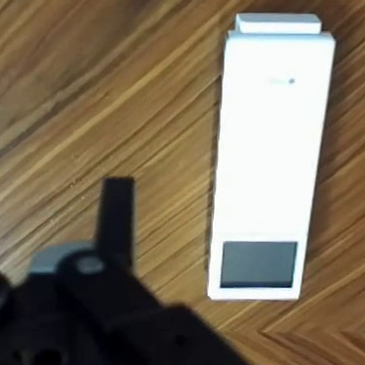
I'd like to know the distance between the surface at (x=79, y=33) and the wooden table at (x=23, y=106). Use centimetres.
4.1 centimetres.
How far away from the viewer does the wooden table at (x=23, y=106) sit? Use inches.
12.1 inches.
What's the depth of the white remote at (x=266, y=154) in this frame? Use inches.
12.0 inches.
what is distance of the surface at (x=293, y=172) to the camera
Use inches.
12.2 inches.
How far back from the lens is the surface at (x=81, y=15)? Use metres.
0.290 metres.
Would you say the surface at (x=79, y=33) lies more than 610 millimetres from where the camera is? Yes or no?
No.
